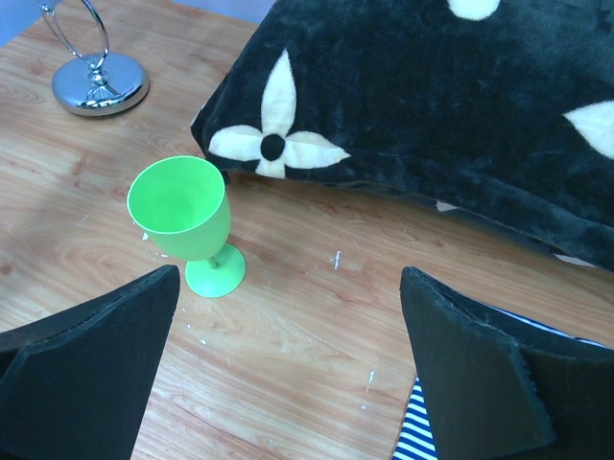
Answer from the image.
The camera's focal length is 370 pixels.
If you cut the photo in half but wanted to keep the part of the striped cloth seen at (414, 445), which half would you throw away, right or left?
left

If this image were spun half a turn, would the gripper appear left of the green cup?
yes

Ignoring the half of the frame that the green cup is in, which half remains to look at, right or left?
right

